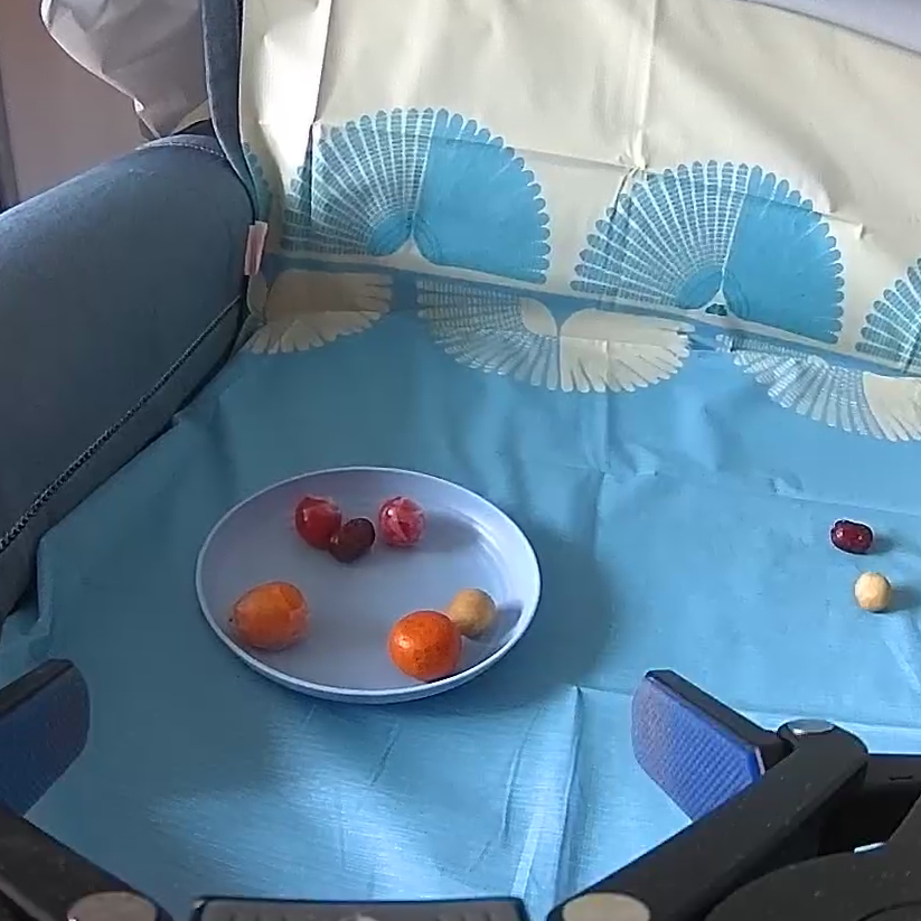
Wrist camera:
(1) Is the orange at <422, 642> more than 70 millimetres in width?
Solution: No.
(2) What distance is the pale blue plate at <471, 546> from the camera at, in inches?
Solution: 21 inches.
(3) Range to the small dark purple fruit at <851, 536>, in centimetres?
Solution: 52 centimetres.
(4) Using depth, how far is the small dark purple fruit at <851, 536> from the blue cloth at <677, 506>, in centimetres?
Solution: 13 centimetres.
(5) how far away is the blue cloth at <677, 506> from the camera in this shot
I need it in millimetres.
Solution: 574 millimetres.
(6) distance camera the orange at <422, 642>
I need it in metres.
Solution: 0.43 metres.
